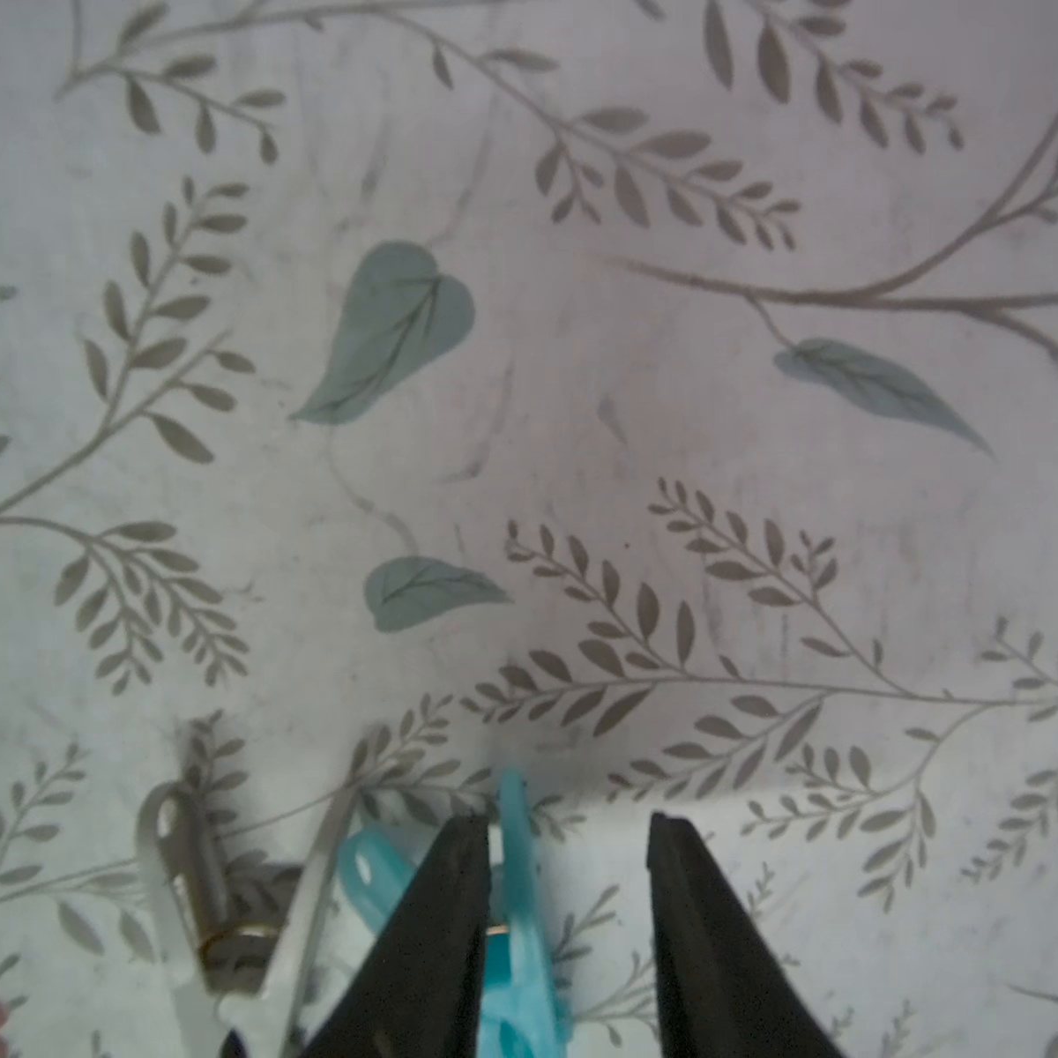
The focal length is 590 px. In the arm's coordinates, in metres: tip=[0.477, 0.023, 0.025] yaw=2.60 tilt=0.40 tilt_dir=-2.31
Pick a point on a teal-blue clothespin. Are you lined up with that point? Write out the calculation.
Teal-blue clothespin: at (523, 1016)
Where the gripper would land: (565, 820)
Offset right in the picture ≈ -0.008 m
Offset up in the picture ≈ -0.024 m
Picture right, in the arm's axes = (cos(yaw), sin(yaw)) = (cos(2.60), sin(2.60)) = (-0.857, 0.516)
Picture up, in the arm's axes = (-sin(yaw), cos(yaw)) = (-0.516, -0.857)
Move = offset right × picture right + offset up × picture up = -0.008 × (-0.857, 0.516) + (-0.024) × (-0.516, -0.857) = (0.019, 0.016) m
Target = tip + move = (0.477, 0.023) + (0.019, 0.016) = (0.496, 0.039) m
Distance to move = √(0.019² + 0.016²) = 0.025 m
Lined up (within 0.02 m)? 0.025 ≥ 0.02, so no
